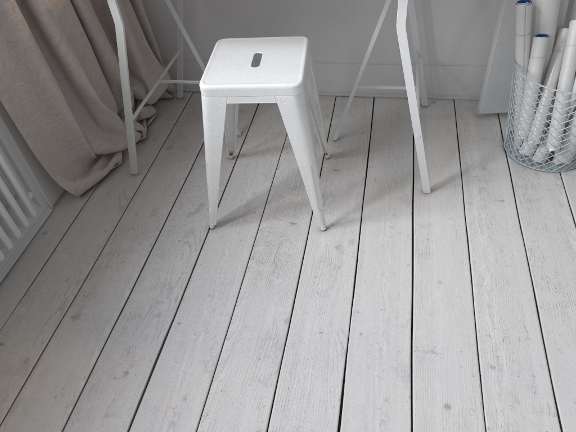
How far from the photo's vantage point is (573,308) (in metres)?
1.41

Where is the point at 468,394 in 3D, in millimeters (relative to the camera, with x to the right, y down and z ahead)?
(457, 456, 1260)

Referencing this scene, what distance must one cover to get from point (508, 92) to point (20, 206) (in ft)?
6.06

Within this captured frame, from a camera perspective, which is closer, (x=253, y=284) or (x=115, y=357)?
(x=115, y=357)

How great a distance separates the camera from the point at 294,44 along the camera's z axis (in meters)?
1.55

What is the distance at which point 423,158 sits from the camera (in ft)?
5.54

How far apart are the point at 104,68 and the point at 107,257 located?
75cm

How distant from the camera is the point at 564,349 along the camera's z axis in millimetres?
1330

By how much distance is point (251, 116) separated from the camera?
223 cm

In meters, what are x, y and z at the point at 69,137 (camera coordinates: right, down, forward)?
(-0.79, -0.28, 1.81)

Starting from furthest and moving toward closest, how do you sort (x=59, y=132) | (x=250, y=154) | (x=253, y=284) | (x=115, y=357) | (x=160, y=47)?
(x=160, y=47)
(x=250, y=154)
(x=59, y=132)
(x=253, y=284)
(x=115, y=357)

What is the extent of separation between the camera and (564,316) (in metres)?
1.40

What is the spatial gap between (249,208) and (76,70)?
2.46 feet

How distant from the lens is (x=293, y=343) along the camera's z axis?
1401mm

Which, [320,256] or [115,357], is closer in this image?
[115,357]

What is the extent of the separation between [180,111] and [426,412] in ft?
5.45

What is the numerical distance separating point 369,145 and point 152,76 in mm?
973

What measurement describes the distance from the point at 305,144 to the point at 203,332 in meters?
0.63

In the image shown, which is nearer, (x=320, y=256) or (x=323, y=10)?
(x=320, y=256)

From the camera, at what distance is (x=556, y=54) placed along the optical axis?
170 cm

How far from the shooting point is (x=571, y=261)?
1.53 m

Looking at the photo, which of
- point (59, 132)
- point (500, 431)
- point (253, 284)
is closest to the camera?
point (500, 431)

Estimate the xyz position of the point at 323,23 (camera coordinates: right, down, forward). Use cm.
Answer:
(15, -79, 208)
